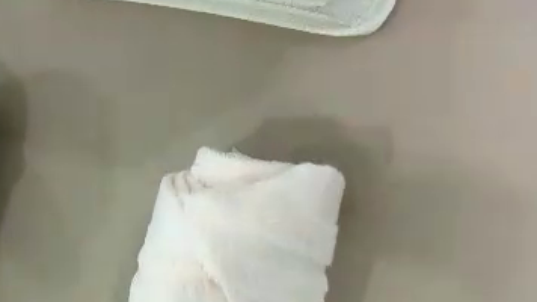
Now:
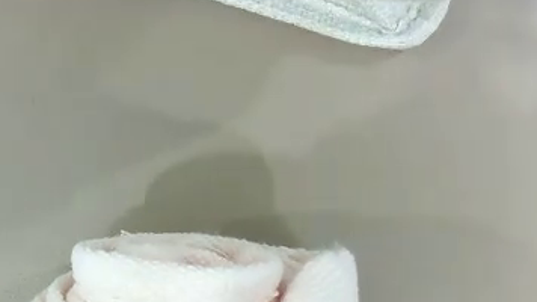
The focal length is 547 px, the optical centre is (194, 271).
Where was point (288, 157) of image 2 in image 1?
[297, 112]
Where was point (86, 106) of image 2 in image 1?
[181, 88]
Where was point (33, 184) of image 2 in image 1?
[152, 135]
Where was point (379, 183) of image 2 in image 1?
[356, 125]
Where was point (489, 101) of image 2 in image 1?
[433, 65]
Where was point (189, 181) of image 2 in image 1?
[239, 130]
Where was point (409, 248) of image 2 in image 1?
[380, 168]
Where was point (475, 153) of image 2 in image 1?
[425, 101]
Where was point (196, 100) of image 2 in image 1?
[242, 81]
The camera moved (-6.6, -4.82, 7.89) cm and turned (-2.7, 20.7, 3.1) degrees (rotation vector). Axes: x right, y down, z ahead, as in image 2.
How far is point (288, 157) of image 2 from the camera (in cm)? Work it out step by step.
Same point in image 1: (297, 112)
Lens distortion: too large to triangulate
Estimated depth ≈ 14.1 cm
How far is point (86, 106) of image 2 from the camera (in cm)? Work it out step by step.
Same point in image 1: (181, 88)
Lens distortion: too large to triangulate
Estimated depth ≈ 14.1 cm
